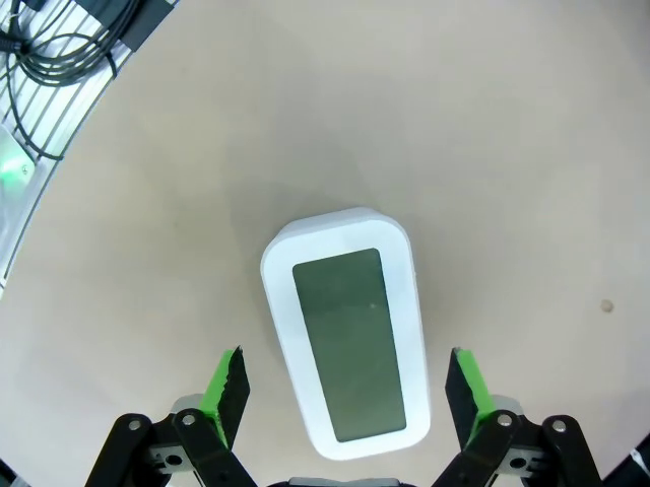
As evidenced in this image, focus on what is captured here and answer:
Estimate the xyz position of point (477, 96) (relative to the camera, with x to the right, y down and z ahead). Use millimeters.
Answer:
(90, -91, 191)

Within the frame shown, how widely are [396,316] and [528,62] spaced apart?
17.6 cm

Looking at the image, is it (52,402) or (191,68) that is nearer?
(191,68)

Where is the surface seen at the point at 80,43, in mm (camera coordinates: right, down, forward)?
(-266, -228, 293)

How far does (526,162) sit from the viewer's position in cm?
20.0

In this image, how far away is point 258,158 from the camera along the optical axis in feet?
0.653

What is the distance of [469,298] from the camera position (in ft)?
0.724

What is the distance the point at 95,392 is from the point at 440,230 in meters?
0.278

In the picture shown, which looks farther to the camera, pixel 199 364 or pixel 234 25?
pixel 199 364

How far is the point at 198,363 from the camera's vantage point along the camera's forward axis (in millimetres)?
229

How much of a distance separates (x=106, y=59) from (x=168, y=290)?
0.916 feet

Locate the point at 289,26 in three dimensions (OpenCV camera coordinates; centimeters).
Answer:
(-2.0, -12.7, 18.1)

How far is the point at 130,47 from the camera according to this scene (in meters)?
0.295

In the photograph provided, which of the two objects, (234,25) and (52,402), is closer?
(234,25)

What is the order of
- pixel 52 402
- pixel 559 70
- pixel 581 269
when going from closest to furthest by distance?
1. pixel 559 70
2. pixel 581 269
3. pixel 52 402

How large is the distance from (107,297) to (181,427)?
0.169m

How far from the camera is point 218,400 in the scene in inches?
4.12

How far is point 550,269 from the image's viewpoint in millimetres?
217

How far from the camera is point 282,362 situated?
9.03 inches

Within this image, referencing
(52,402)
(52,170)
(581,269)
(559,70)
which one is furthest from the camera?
(52,170)

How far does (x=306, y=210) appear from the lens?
0.206 meters

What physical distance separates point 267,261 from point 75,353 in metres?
0.191

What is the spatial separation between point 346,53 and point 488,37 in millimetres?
89
